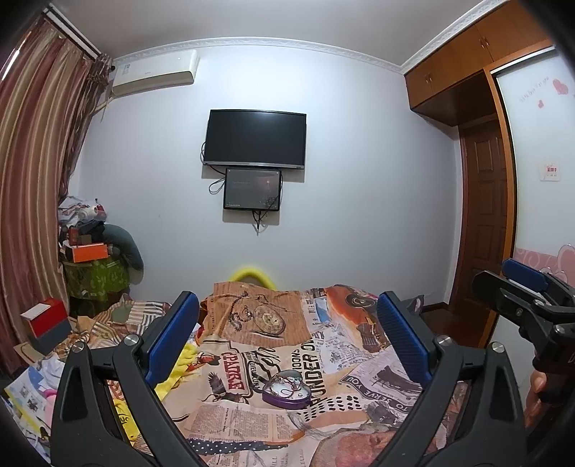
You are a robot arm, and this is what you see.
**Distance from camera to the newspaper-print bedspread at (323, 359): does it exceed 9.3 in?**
Yes.

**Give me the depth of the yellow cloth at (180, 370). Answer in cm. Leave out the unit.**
43.9

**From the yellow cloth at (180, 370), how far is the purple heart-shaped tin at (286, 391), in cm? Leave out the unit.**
28.2

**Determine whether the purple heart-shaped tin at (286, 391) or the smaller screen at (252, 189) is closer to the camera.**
purple heart-shaped tin

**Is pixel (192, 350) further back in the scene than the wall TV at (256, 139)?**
No.

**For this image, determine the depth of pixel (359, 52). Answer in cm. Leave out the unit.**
153.6

